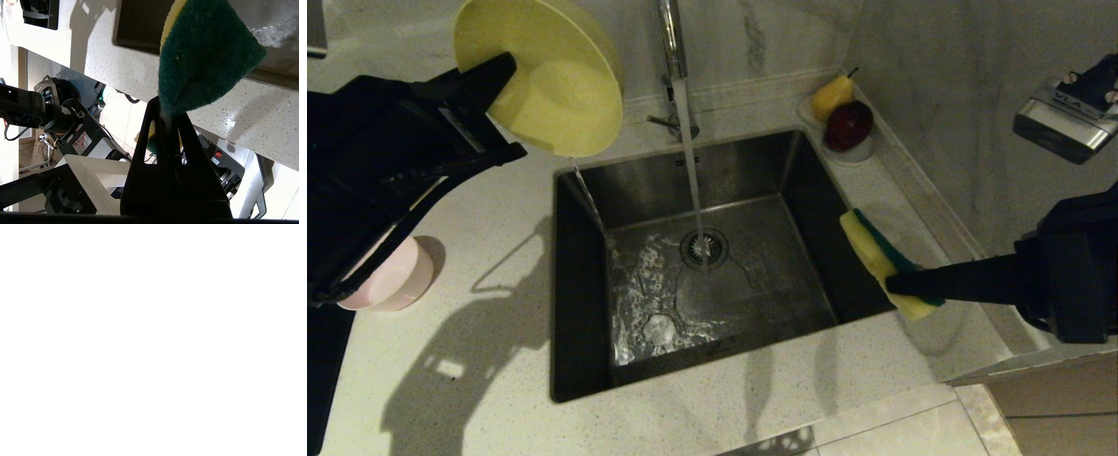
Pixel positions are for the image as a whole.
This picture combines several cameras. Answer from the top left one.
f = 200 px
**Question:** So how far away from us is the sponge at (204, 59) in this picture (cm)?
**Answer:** 10.6 cm.

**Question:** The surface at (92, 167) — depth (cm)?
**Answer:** 35.1 cm.

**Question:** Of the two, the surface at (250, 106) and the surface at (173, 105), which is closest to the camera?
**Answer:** The surface at (173, 105).

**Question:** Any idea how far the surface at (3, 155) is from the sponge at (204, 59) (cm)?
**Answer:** 157.9 cm.

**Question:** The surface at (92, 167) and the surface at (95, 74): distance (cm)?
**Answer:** 26.4 cm.

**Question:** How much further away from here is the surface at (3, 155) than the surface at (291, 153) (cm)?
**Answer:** 102.6 cm.

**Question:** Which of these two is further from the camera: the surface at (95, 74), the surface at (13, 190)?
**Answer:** The surface at (95, 74).

